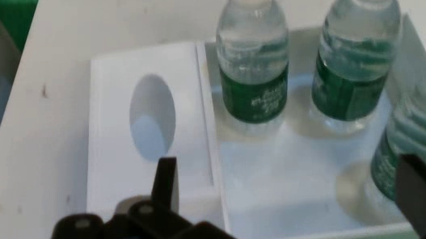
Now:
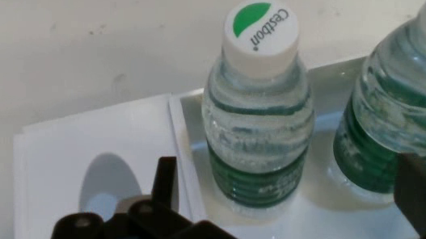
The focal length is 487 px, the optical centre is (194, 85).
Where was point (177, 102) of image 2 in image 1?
[202, 45]
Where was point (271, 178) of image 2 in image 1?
[259, 91]
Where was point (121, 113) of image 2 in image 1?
[163, 50]
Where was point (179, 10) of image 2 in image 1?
out of view
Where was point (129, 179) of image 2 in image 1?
[165, 90]
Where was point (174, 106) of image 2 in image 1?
[199, 47]
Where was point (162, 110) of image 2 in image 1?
[191, 50]
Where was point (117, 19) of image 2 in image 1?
[166, 1]
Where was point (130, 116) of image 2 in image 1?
[169, 52]
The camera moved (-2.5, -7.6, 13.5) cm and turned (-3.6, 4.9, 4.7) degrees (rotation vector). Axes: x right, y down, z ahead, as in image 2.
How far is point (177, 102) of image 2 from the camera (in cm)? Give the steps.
Same point in image 1: (202, 45)
Lens distortion: small
Without the rotation = (202, 45) rotated by (3.6, -4.9, -4.7) degrees = (156, 15)
Disparity in y = 15 - 102 = -87 px
Pixels from centre = 15 - 85 = -70 px
Depth = (focal length * move down - pixels from centre * move ahead) / disparity = (487 * (-7.6) - (-70) * 13.5) / (-87) = (-3701.2 - (-945)) / (-87) = -2756.2 / (-87) = 31.7 cm
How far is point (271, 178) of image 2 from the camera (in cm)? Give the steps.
Same point in image 1: (259, 91)
Lens distortion: small
Without the rotation = (259, 91) rotated by (3.6, -4.9, -4.7) degrees = (216, 57)
Disparity in y = 57 - 178 = -121 px
Pixels from centre = 57 - 85 = -28 px
Depth = (focal length * move down - pixels from centre * move ahead) / disparity = (487 * (-7.6) - (-28) * 13.5) / (-121) = (-3701.2 - (-378)) / (-121) = -3323.2 / (-121) = 27.5 cm
